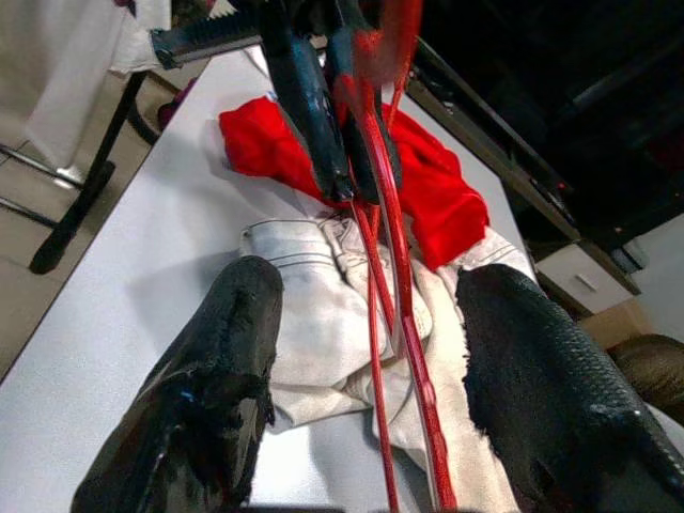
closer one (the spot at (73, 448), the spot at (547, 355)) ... spot at (547, 355)
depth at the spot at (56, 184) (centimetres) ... 105.2
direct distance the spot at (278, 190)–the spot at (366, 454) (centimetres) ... 25.7
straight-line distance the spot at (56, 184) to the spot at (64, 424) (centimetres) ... 103.0
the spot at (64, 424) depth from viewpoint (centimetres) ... 21.7
